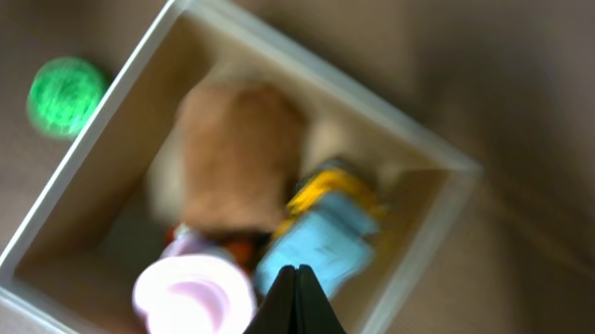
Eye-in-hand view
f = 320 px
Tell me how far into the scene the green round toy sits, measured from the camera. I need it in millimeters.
231 millimetres
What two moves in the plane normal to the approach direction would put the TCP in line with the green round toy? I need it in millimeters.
166 millimetres left and 34 millimetres up
